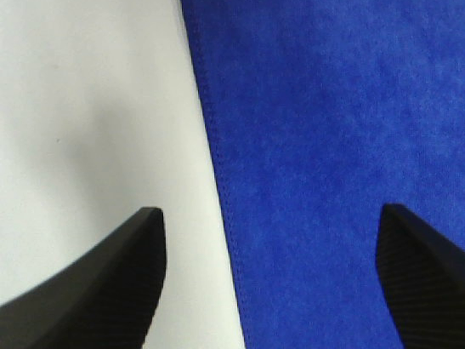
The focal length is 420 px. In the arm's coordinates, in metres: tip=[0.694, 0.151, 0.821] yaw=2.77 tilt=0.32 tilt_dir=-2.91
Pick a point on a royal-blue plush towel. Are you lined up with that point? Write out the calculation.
Royal-blue plush towel: pixel (371, 77)
Where the gripper would land: (218, 156)
Offset right in the picture ≈ 0.084 m
Offset up in the picture ≈ 0.039 m
Picture right, in the arm's axes = (cos(yaw), sin(yaw)) = (cos(2.77), sin(2.77)) = (-0.932, 0.363)
Picture up, in the arm's axes = (-sin(yaw), cos(yaw)) = (-0.363, -0.932)
Move = offset right × picture right + offset up × picture up = 0.084 × (-0.932, 0.363) + 0.039 × (-0.363, -0.932) = (-0.092, -0.006) m
New position = tip + move = (0.694, 0.151) + (-0.092, -0.006) = (0.602, 0.145) m
Length of the move = √((-0.092)² + (-0.006)²) = 0.092 m
Lined up (within 0.02 m)? 0.092 ≥ 0.02, so no
